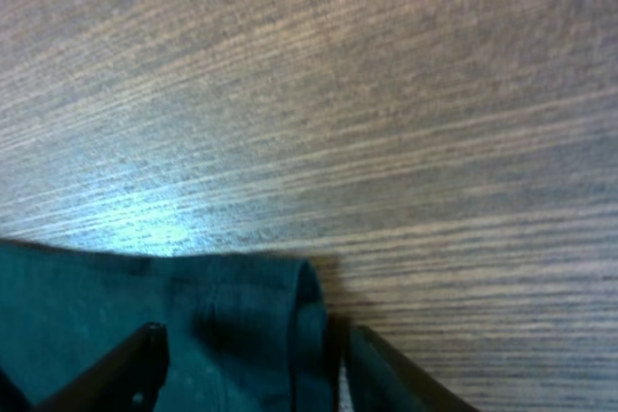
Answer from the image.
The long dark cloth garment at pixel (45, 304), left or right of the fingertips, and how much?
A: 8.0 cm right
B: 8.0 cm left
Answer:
B
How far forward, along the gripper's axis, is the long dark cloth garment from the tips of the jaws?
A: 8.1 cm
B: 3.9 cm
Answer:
B
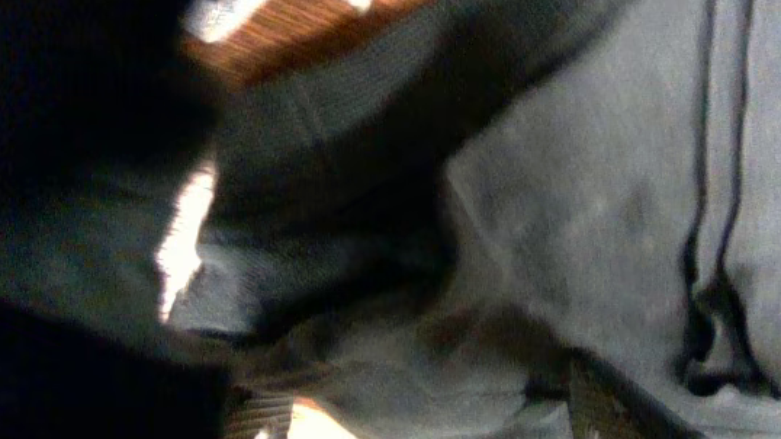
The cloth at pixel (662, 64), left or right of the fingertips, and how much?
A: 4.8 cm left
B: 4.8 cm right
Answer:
B
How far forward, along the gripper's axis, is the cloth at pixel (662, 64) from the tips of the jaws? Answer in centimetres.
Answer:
2.7 cm
